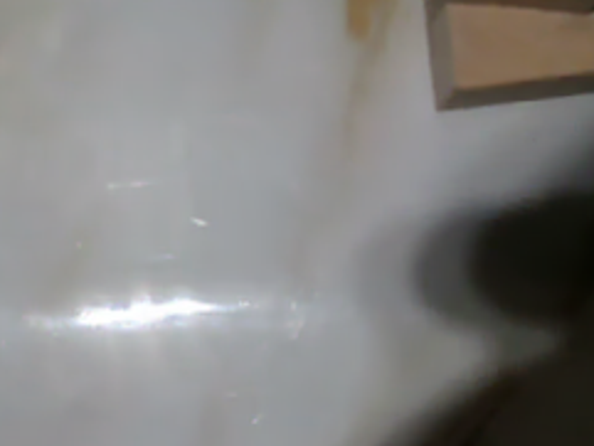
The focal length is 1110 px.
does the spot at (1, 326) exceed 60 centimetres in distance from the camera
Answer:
nope
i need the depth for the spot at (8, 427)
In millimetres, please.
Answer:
The depth is 245 millimetres.
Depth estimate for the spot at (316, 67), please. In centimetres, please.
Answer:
Its depth is about 24.9 centimetres.
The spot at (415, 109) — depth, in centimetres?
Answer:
About 24.9 centimetres from the camera.
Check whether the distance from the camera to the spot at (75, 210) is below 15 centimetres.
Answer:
nope
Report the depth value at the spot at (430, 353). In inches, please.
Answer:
The spot at (430, 353) sits about 9.7 inches away.
